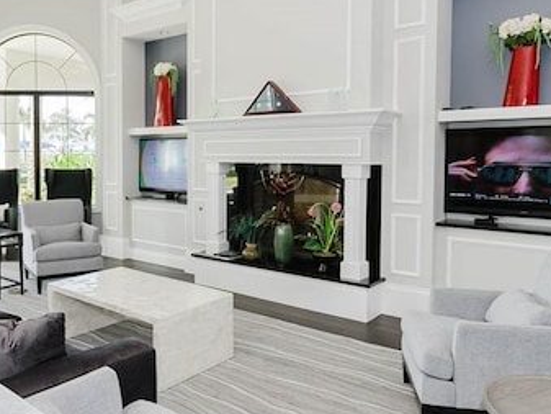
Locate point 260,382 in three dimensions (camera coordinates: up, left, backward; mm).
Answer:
(-1015, 103, -3076)

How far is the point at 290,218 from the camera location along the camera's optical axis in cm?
502

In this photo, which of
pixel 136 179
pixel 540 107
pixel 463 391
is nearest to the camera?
pixel 463 391

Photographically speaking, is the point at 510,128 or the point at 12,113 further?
the point at 12,113

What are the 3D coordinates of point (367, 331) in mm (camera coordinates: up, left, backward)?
(-919, -655, -4048)

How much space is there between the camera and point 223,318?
3305 millimetres

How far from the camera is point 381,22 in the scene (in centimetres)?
427

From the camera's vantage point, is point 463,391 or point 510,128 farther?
point 510,128

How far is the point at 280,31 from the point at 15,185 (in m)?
3.89

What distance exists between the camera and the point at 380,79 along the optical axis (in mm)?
4306

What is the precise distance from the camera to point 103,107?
6416mm

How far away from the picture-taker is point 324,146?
440 cm

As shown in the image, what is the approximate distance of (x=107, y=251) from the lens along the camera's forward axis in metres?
6.42

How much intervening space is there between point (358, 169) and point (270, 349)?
5.30 feet

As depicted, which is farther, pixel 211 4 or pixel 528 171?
pixel 211 4

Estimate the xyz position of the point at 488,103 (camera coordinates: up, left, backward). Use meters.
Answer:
(0.84, -1.66, -4.35)

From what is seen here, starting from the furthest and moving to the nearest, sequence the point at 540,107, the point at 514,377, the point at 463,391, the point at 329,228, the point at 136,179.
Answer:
the point at 136,179, the point at 329,228, the point at 540,107, the point at 463,391, the point at 514,377

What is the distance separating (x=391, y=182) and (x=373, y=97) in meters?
0.72

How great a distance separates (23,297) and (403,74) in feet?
12.5

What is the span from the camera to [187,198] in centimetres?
581

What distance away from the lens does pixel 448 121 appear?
426 cm

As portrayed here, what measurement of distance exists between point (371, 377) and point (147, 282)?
62.5 inches

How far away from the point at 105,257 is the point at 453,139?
4258 millimetres
